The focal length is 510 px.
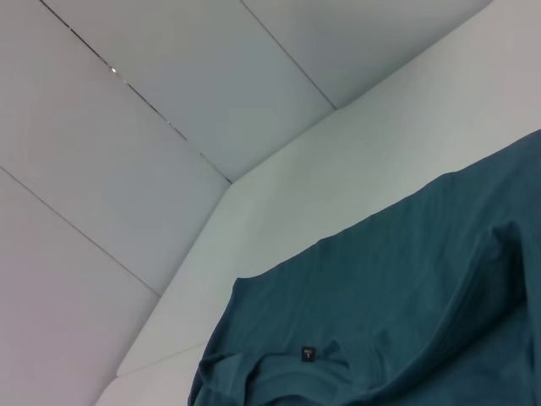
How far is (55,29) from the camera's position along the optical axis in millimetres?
1145

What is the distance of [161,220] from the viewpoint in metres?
1.172

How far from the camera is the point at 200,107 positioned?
120.5 centimetres

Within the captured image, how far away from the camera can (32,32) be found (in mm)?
1104

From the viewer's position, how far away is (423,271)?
48.3 cm

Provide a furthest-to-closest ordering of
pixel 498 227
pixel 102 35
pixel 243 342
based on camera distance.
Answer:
pixel 102 35 > pixel 243 342 > pixel 498 227

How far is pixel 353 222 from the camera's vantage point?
67.0cm

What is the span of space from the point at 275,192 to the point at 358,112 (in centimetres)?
22.6

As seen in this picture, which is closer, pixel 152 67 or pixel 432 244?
pixel 432 244

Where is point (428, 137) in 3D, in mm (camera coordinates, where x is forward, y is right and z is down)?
(687, 205, -91)

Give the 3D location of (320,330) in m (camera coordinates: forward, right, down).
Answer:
(0.542, 0.048, 0.132)

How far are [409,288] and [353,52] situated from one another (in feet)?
2.099

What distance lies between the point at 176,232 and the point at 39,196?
0.305 m

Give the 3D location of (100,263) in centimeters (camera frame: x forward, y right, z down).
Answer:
(104.1, -35.3, 11.7)

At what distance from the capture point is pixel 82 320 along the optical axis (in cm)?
97.9

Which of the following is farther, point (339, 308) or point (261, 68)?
point (261, 68)

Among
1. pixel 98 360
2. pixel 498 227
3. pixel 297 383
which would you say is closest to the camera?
pixel 498 227

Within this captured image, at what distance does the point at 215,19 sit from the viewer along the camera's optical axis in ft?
3.385

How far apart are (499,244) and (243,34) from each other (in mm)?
796

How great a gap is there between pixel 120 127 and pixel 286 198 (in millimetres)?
473

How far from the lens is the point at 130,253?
3.584ft

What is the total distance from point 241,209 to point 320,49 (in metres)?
0.373

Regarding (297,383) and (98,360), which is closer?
(297,383)
